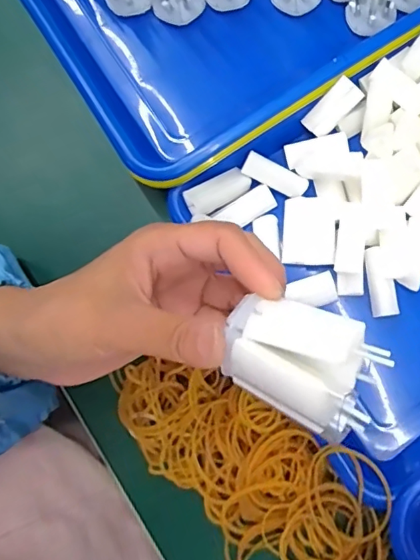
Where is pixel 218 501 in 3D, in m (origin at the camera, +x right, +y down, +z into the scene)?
(0.012, 0.121, 0.319)

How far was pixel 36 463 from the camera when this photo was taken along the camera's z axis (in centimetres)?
30.6

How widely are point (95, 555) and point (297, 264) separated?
7.59 inches

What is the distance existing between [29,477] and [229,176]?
20.1 cm

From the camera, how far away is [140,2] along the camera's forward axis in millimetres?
373

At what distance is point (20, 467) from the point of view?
0.295 m

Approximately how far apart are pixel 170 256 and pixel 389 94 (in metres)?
0.193

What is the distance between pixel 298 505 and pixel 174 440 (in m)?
0.083

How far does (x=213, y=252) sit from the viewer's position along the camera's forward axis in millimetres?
247

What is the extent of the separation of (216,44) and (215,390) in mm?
259

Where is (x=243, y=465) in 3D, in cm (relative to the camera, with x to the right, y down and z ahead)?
(2.5, 10.0, 30.9)

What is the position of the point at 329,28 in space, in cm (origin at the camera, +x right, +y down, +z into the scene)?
(9.5, -20.0, 35.0)

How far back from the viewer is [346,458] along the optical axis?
29.9 centimetres

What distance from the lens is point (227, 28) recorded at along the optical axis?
371mm

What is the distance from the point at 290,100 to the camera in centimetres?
31.8

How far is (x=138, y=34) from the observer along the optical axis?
39.0 cm

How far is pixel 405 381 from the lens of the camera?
32.4 cm
